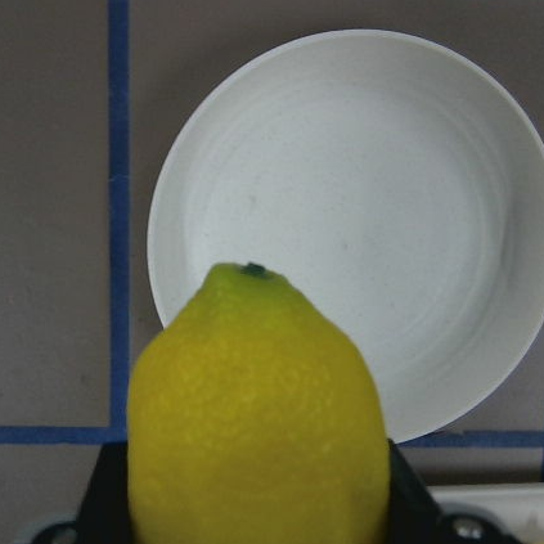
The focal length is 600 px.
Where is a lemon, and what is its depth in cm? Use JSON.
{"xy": [257, 444], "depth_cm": 12.0}
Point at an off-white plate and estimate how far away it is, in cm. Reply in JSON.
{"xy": [360, 163], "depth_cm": 29.8}
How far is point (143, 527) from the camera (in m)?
0.125
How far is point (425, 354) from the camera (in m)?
0.311
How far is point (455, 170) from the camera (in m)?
0.298
